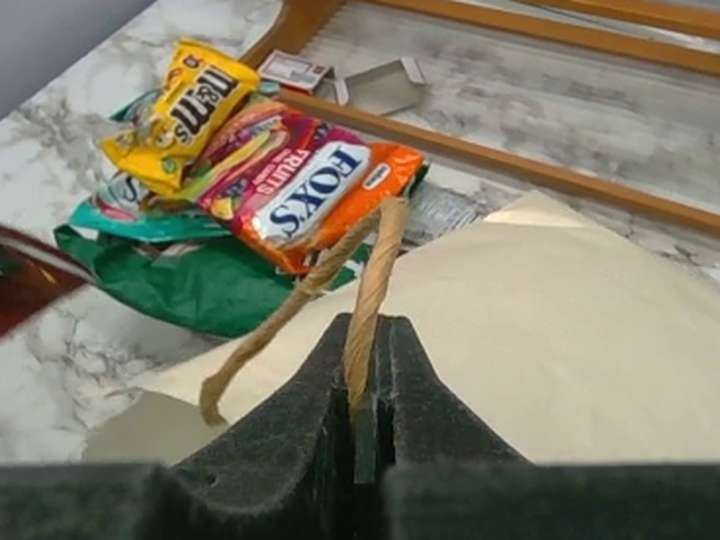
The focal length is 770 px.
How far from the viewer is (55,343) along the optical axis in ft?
2.062

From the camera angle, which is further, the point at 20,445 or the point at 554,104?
the point at 554,104

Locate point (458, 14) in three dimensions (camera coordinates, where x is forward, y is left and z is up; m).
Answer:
(0.757, -0.099, 0.256)

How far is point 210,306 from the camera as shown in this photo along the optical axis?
0.509 metres

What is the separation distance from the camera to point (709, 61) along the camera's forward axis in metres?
0.635

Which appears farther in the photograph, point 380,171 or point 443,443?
point 380,171

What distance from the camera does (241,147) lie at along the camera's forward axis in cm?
53.3

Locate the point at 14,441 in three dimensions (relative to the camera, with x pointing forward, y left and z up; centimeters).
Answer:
(58.2, 25.2, -12.5)

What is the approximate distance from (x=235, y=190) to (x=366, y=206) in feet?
0.278

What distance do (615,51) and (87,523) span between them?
72.3 centimetres

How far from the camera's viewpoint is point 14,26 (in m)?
0.834

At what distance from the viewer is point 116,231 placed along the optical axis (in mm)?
558

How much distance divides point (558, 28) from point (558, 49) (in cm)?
2.0

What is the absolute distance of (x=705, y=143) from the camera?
0.601 meters

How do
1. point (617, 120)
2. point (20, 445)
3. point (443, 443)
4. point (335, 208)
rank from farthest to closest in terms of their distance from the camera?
point (617, 120) → point (20, 445) → point (335, 208) → point (443, 443)

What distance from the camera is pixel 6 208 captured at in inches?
29.25

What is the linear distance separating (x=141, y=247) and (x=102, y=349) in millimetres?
105

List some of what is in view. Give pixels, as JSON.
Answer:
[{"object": "tan loop handle", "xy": [386, 243]}]
